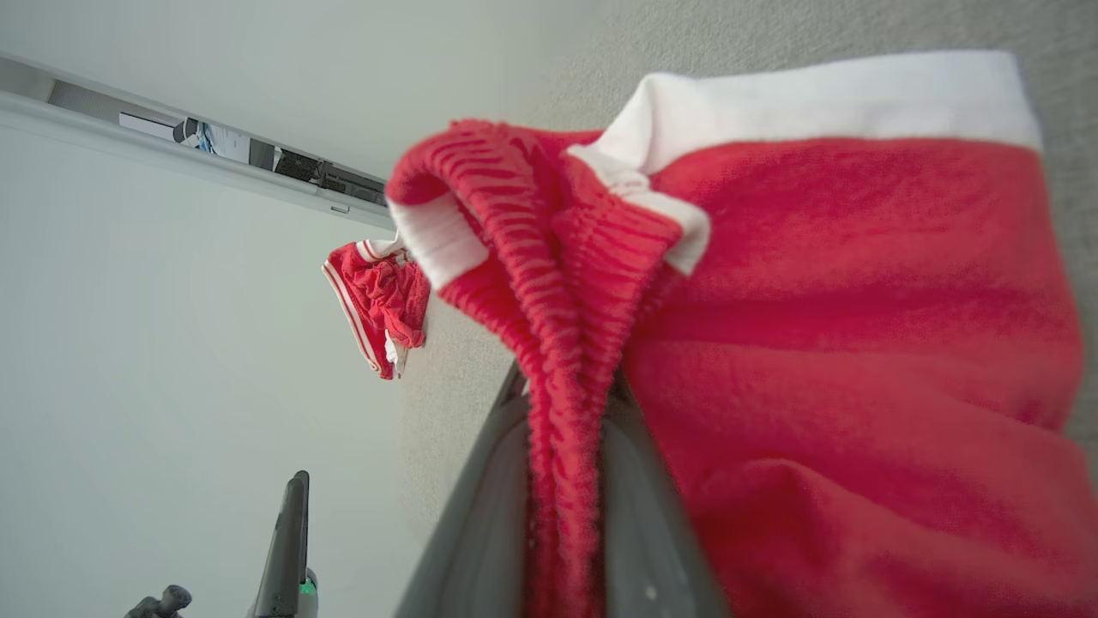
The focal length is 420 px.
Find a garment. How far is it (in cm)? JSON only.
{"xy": [379, 281], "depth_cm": 50.8}
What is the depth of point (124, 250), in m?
0.730
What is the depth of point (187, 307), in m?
0.774
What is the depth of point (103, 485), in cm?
64.5
